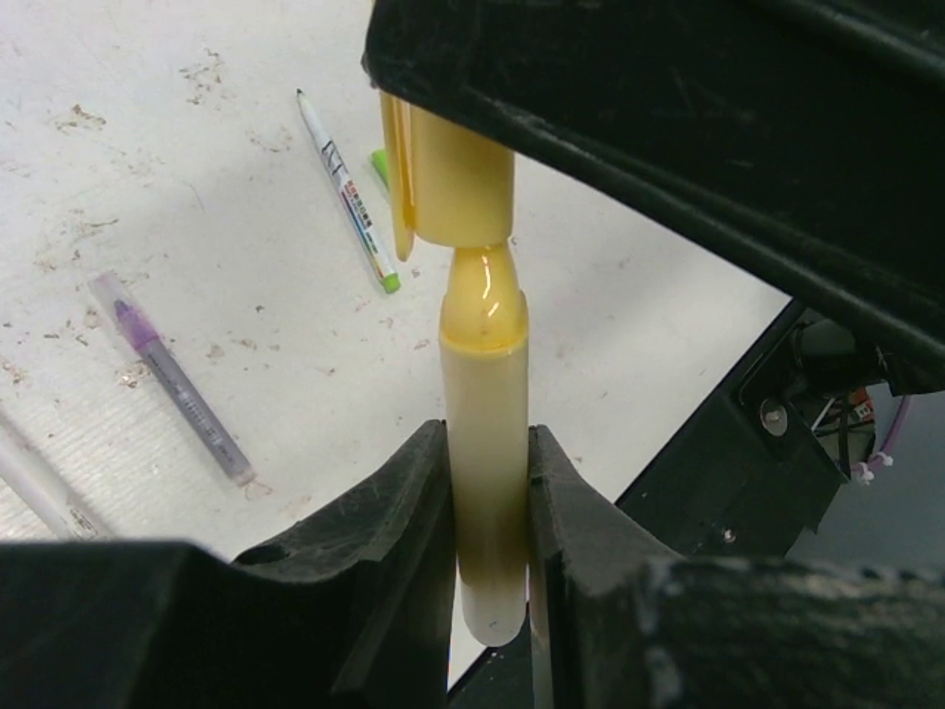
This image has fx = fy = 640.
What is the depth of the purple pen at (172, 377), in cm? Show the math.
Physical span ≈ 12.1 cm
Edge pixels: (98, 277), (250, 481)
Span in the image = sqrt((250 - 98)^2 + (481 - 277)^2) = 254 px
Distance = focal length * physical span / span in the image = 640 * 12.1 / 254 = 30.5 cm
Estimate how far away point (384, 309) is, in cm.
37.5
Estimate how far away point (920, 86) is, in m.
0.060
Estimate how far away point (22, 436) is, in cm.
27.8
